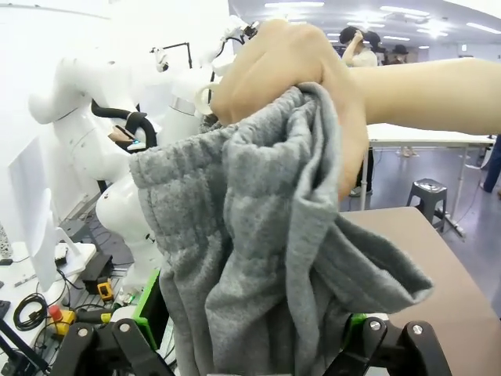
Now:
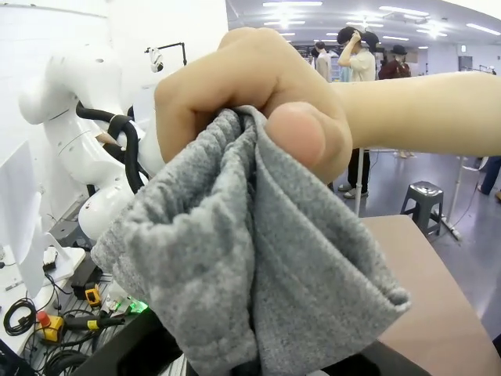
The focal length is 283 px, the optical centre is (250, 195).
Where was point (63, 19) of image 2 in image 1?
[67, 20]
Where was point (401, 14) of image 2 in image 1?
[402, 14]
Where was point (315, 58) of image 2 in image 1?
hidden
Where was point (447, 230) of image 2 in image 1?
[451, 227]
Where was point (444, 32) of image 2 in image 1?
[444, 32]
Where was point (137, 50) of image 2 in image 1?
[141, 50]
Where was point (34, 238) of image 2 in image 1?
[47, 232]
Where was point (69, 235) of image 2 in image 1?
[75, 234]
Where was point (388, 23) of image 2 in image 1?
[389, 23]
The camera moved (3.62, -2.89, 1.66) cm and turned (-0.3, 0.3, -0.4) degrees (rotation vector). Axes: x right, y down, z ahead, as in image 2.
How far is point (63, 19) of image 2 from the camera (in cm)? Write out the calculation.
Same point in image 1: (67, 20)
Lens distortion: too large to triangulate
Depth by eye ≈ 249.2 cm
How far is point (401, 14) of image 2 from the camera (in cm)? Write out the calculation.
Same point in image 1: (402, 14)
Lens distortion: too large to triangulate
Depth by eye ≈ 436.3 cm
